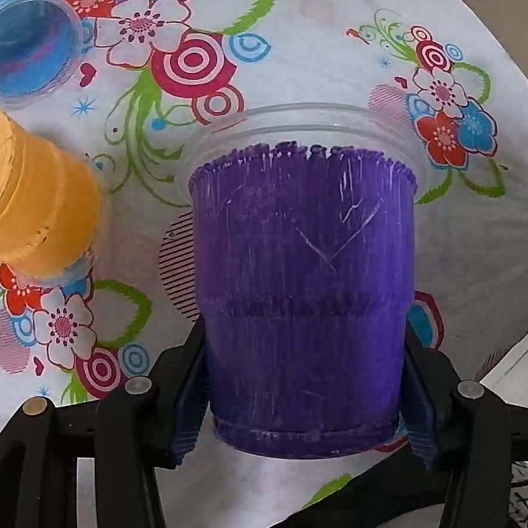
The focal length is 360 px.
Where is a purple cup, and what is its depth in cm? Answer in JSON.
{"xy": [303, 293], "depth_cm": 7.7}
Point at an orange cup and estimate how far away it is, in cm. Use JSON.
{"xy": [18, 194], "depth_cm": 10.6}
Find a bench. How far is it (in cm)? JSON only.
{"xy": [326, 44], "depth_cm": 22.2}
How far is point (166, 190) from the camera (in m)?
0.186
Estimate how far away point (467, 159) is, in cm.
21.7
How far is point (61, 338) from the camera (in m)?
0.159
